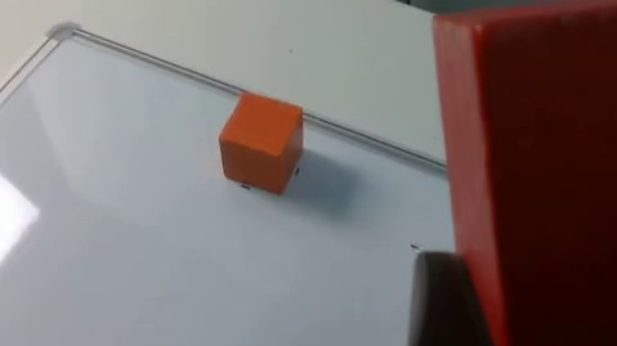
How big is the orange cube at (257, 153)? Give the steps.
Actual size ≈ 6.9 cm
Edges: (248, 185), (274, 100)
Apparent size = √((274 − 248)² + (185 − 100)²) = 89 px
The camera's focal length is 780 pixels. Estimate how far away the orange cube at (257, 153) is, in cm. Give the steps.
Depth = focal length × actual size / apparent size = 780 × 6.9 / 89 = 60.5 cm
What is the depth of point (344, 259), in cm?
56.9
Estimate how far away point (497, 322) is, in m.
0.097
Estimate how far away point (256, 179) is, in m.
0.596
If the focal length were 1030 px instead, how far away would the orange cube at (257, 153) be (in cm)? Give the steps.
Depth = focal length × actual size / apparent size = 1030 × 6.9 / 89 = 79.9 cm
